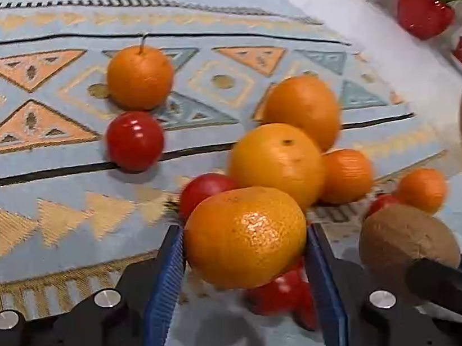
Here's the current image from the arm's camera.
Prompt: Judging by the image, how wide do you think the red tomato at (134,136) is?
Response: 0.032 m

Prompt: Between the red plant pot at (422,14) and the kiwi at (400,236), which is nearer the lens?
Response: the kiwi

